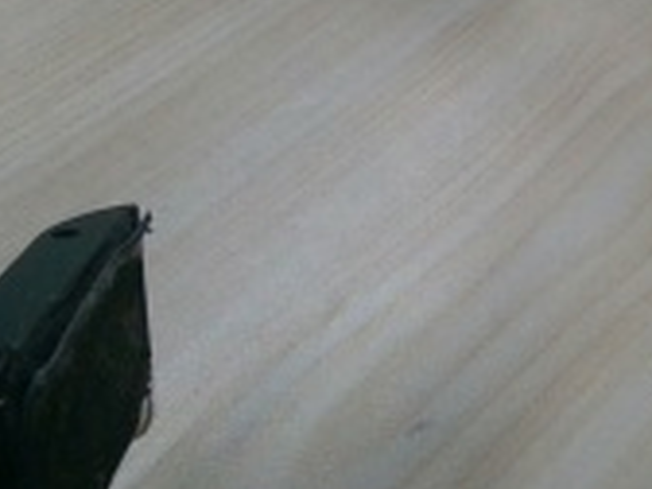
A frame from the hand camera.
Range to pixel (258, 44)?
approx. 0.168 m
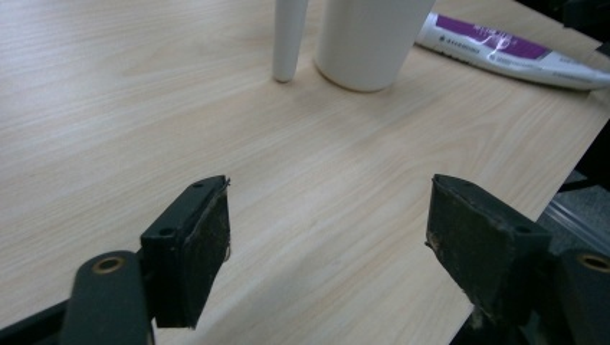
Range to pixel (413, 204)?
approx. 0.185 m
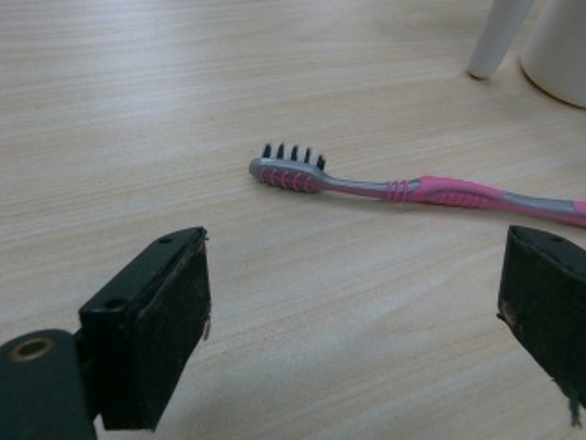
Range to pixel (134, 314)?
approx. 0.067 m
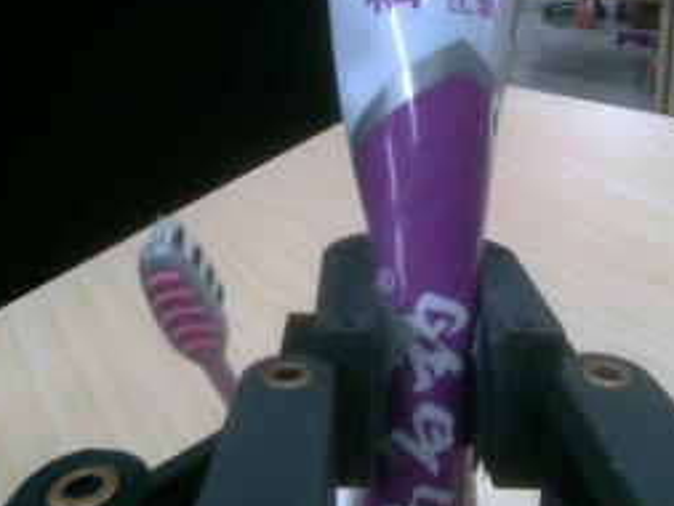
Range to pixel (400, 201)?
approx. 0.083 m
